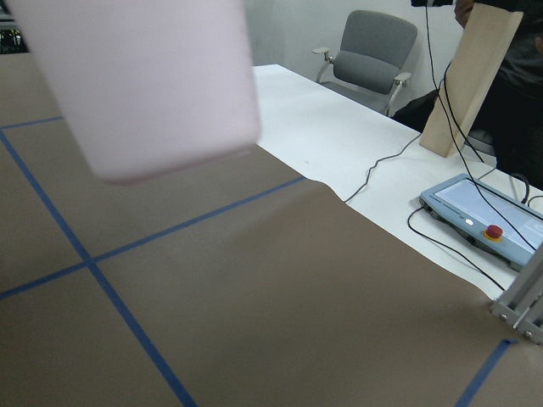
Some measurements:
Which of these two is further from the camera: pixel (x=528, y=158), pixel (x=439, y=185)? Pixel (x=528, y=158)
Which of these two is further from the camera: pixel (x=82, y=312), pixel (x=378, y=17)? Pixel (x=378, y=17)
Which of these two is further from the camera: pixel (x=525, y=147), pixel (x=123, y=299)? Pixel (x=525, y=147)
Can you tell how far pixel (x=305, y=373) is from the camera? 412 millimetres
